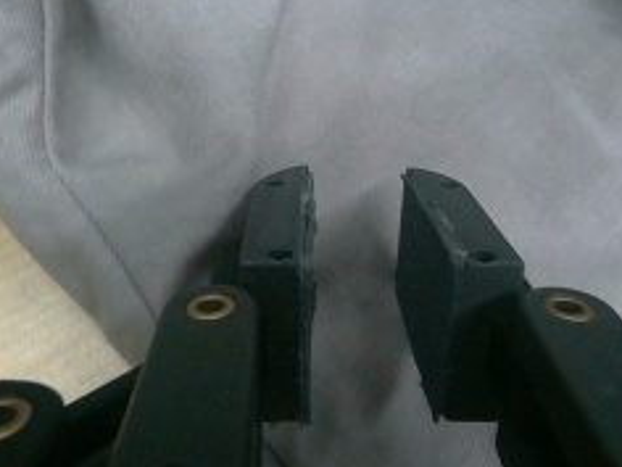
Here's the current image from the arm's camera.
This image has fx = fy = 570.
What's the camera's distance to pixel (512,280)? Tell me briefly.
Approximately 7.3cm.
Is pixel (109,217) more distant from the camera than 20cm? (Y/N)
N
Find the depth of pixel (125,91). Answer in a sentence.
Pixel (125,91) sits about 10.2cm away.
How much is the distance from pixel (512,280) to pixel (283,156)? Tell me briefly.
About 5.0cm.
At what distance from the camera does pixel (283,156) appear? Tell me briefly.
About 10.7cm from the camera.
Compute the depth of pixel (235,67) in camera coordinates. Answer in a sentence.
It's about 10.9cm away.
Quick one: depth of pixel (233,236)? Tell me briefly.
Close to 9.7cm.
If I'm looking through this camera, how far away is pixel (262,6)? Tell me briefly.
Close to 12.1cm.
